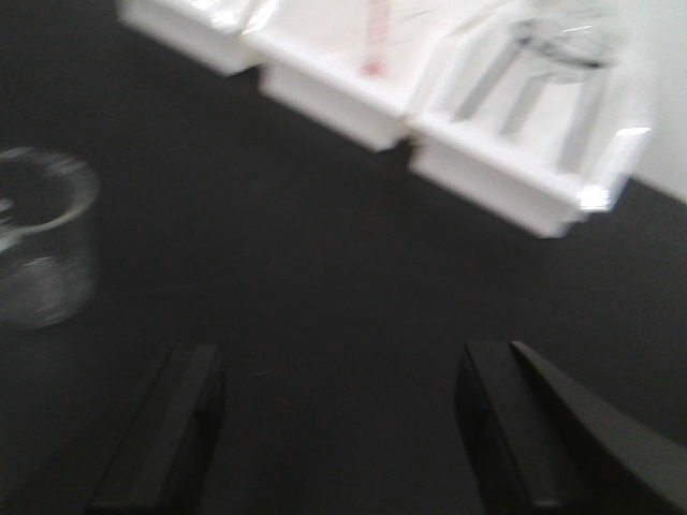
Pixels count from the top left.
From the lens, the spot at (77, 115) is about 15.3 in away.
The camera is separated from the spot at (210, 151) by 16.5 in.
The camera is separated from the spot at (311, 364) by 13.1 in.
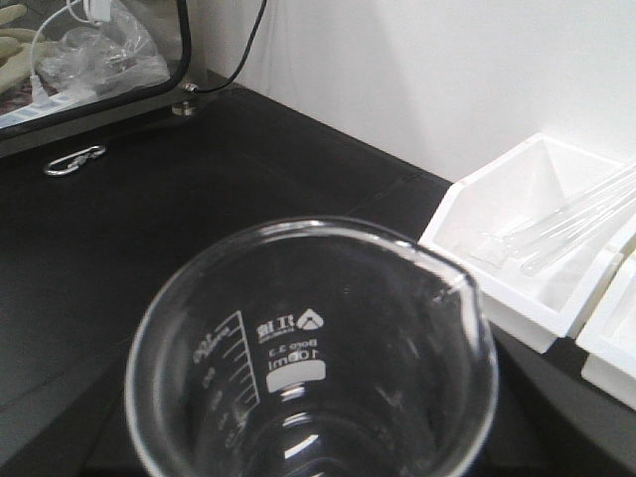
From the lens, the spot at (481, 89) is about 24.8 in away.
The camera is separated from the spot at (438, 415) by 3.7 in.
The camera is separated from the spot at (32, 128) by 27.3 in.
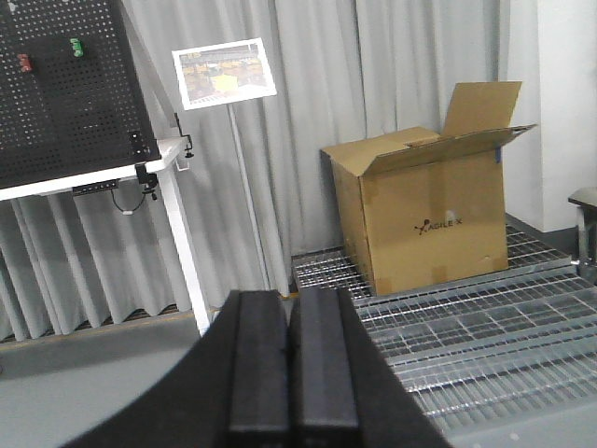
From the lens, the spot at (568, 322) is about 57.9 in away.
The camera is separated from the spot at (249, 71) by 58.4 in.
The camera is separated from the spot at (543, 220) by 84.5 in.
